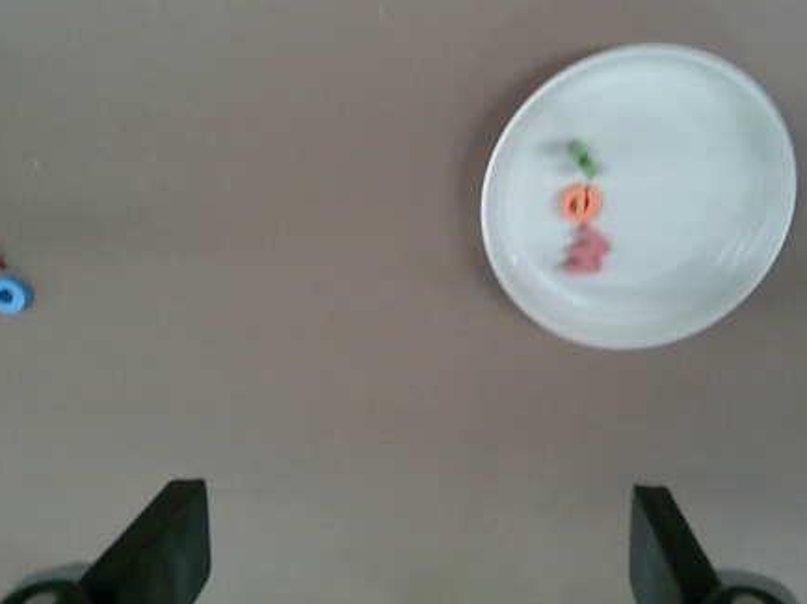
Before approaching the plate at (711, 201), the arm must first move 17.0 cm to the right and 4.8 cm up.
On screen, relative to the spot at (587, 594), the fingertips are higher.
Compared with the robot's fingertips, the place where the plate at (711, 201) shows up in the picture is higher.
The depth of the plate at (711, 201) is 47.1 cm.
